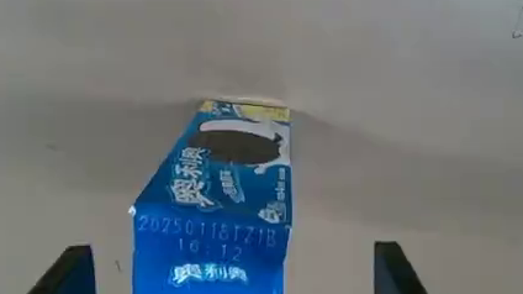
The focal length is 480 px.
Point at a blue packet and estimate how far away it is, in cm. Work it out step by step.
Position in the image: (211, 214)
Edges: (134, 219), (290, 229)
Span in pixels = √((290 − 134)² + (229 − 219)²) = 156 px
Actual span ≈ 5.8 cm
Depth = focal length × actual span ÷ span in pixels = 480 × 5.8 ÷ 156 = 17.8 cm
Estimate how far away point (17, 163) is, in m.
0.357
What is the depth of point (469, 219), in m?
0.358
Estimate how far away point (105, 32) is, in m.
0.333
